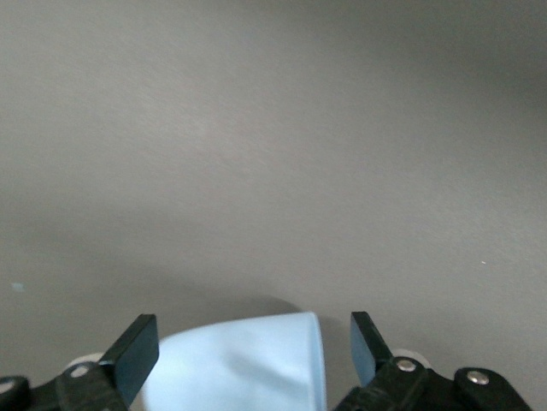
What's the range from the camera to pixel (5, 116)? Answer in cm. 27.6
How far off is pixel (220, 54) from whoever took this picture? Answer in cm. 26.0
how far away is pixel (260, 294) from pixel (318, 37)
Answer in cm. 20.2
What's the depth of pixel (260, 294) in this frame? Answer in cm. 25.2
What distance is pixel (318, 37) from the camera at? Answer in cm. 25.3
